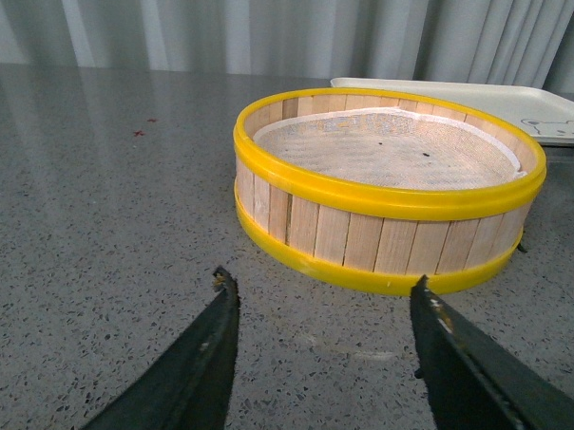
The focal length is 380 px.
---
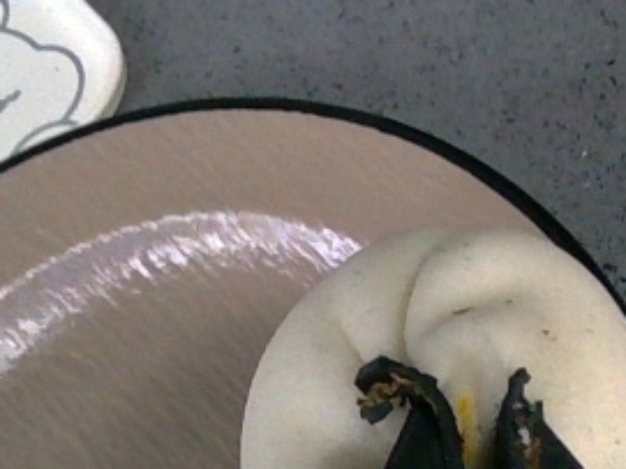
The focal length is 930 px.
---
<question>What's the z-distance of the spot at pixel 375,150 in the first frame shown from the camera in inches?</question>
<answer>13.1 in</answer>
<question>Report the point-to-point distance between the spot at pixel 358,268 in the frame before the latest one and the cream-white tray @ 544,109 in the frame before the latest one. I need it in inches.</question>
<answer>23.1 in</answer>
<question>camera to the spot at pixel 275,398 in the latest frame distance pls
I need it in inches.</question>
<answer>4.4 in</answer>
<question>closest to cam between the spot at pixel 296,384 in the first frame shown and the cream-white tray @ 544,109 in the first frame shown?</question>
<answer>the spot at pixel 296,384 in the first frame shown</answer>
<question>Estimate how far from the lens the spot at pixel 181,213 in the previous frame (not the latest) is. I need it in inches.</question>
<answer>11.1 in</answer>
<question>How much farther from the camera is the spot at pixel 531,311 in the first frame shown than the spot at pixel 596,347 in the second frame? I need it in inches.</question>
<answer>4.3 in</answer>
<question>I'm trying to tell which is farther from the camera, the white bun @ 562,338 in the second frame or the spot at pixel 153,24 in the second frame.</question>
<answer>the spot at pixel 153,24 in the second frame</answer>
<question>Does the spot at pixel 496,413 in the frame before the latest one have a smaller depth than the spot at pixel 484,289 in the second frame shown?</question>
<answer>yes</answer>
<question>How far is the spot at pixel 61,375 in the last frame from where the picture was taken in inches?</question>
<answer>9.7 in</answer>
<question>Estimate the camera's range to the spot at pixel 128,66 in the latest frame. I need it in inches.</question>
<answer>13.3 in</answer>
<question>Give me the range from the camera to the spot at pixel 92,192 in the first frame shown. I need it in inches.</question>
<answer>11.9 in</answer>
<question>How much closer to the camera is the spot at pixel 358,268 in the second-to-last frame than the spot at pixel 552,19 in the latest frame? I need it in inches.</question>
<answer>3.7 in</answer>
